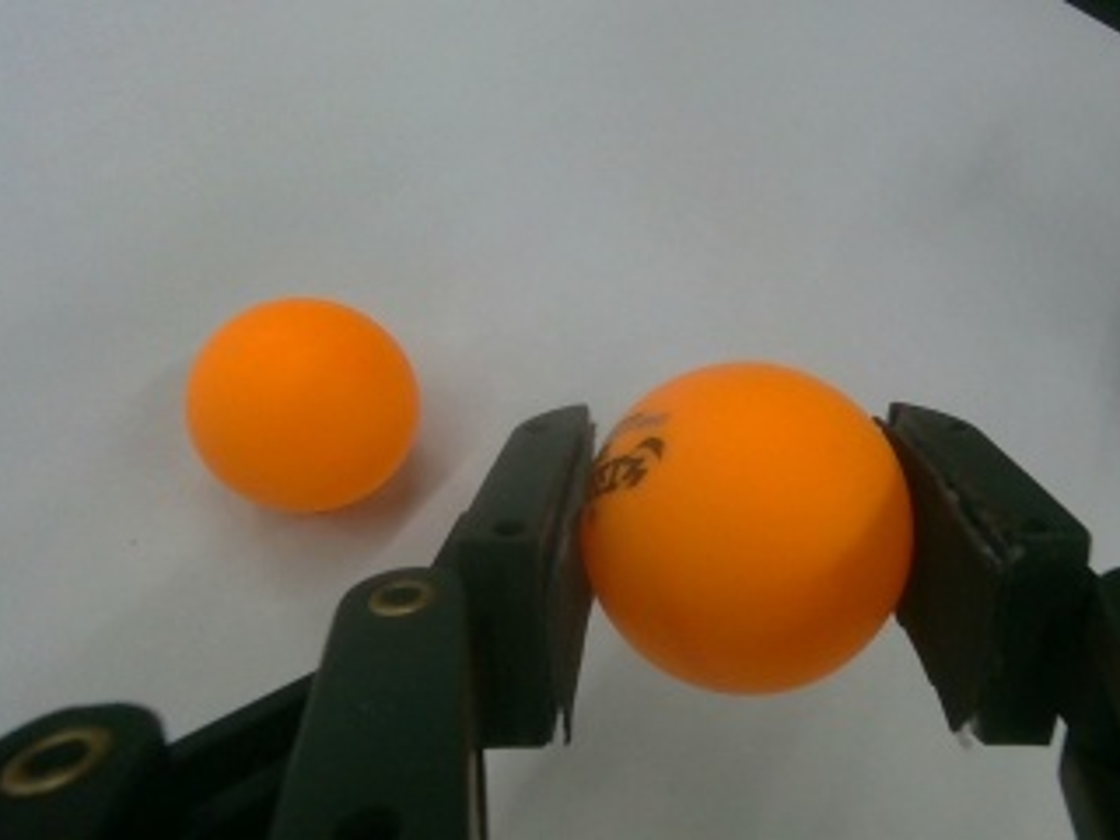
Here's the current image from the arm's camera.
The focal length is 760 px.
For my lab report, what is the width of the orange ball at (743, 537)? Tell me briefly. The orange ball at (743, 537) measures 3.4 cm across.
the depth at the orange ball at (743, 537)? Tell me briefly. The orange ball at (743, 537) has a depth from the camera of 6.8 cm.
